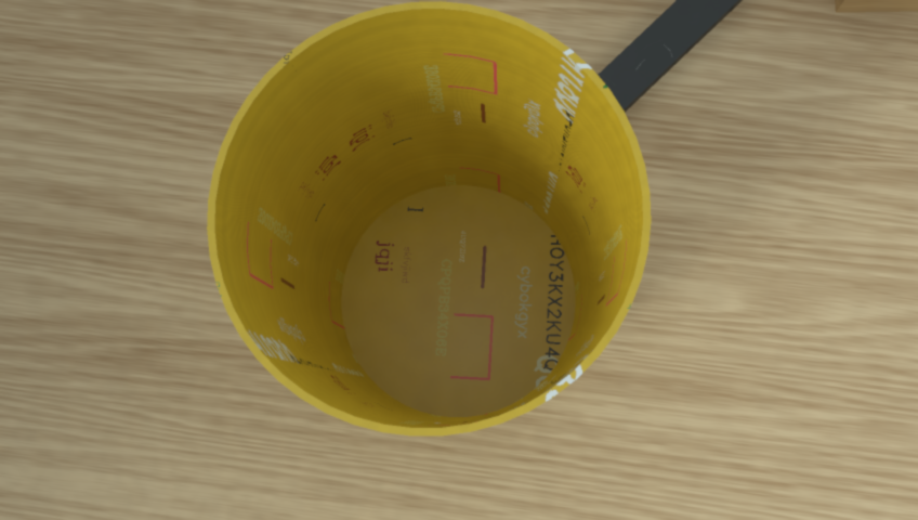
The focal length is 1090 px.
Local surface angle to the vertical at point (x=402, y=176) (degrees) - 4 degrees
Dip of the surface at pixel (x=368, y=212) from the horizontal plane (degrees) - 86 degrees
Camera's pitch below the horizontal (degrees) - 79 degrees
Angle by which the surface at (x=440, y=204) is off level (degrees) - 0 degrees
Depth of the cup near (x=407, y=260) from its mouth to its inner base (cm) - 13.6 centimetres
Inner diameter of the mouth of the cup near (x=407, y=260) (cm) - 9.5 centimetres
